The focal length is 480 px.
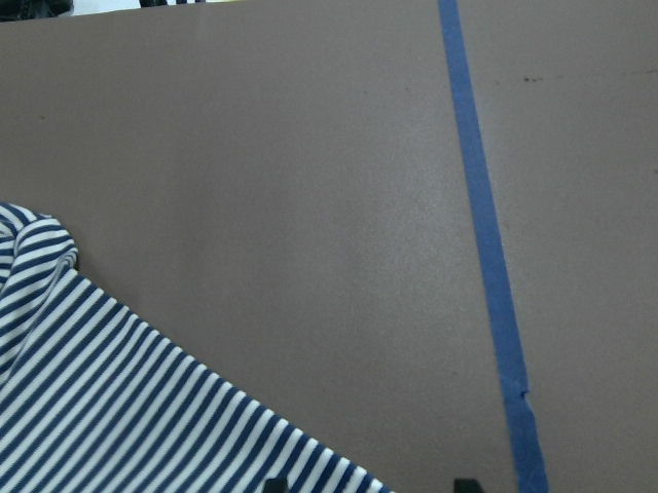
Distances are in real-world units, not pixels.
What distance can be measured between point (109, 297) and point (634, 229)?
21.9 centimetres

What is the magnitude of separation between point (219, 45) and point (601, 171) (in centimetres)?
20.3

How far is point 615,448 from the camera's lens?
0.161 meters

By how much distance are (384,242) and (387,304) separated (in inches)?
1.08

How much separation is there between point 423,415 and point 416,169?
0.348ft

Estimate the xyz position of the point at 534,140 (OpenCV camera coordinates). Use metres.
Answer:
(0.094, -0.048, 0.219)

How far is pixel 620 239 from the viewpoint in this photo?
0.194 m

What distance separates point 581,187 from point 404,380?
115 mm

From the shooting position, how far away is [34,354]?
185mm

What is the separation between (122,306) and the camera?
19.7 cm

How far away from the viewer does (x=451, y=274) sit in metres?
0.193

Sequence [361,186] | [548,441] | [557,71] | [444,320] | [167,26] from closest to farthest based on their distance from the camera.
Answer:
[548,441]
[444,320]
[361,186]
[557,71]
[167,26]

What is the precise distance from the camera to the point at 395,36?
0.836 feet

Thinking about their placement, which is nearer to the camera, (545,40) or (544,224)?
(544,224)

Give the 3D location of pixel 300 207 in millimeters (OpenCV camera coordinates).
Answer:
(-13, -17, 212)

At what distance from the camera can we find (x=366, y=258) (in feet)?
0.652

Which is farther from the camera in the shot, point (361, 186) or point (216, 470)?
point (361, 186)

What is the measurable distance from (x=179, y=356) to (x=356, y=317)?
7.1 centimetres

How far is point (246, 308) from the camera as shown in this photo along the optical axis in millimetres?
193

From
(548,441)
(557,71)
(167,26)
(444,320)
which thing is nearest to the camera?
(548,441)

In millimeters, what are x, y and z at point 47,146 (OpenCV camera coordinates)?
(-142, -50, 239)

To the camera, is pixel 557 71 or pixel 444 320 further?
pixel 557 71

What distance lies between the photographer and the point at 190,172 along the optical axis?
0.739 feet
